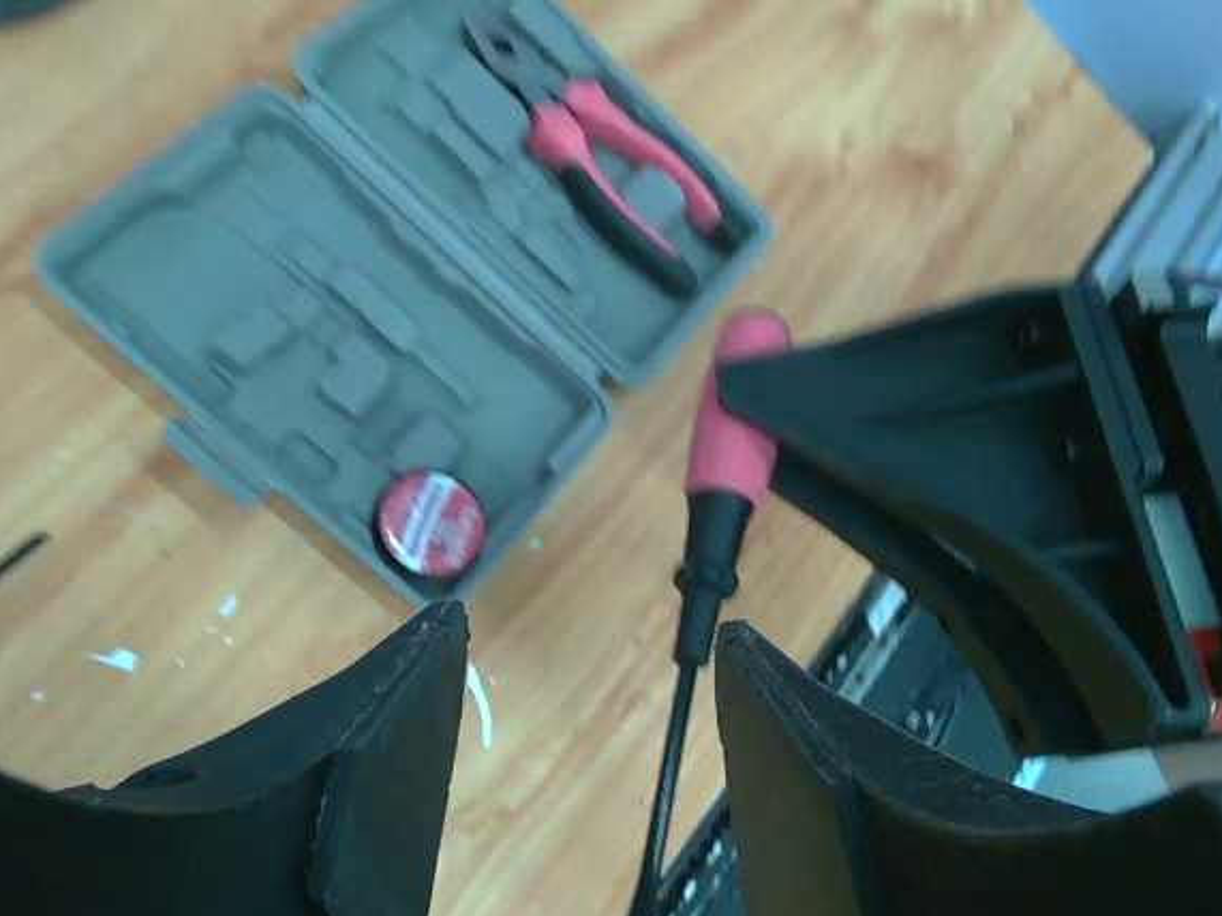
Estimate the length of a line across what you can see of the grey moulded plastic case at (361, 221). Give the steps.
Real span ≈ 20.0 cm
Opposite edges: (236, 96), (589, 449)
Span in the image = √((589 - 236)² + (449 - 96)²) = 499 px
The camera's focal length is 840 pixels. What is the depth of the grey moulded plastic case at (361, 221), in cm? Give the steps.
Depth = focal length · real span / span in the image = 840 · 20.0 / 499 = 33.7 cm
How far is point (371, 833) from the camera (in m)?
0.088
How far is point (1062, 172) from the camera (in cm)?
51.2
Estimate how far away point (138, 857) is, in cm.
4.7
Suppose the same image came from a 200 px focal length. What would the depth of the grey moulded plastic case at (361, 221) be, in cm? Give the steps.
Depth = focal length · real span / span in the image = 200 · 20.0 / 499 = 8.0 cm
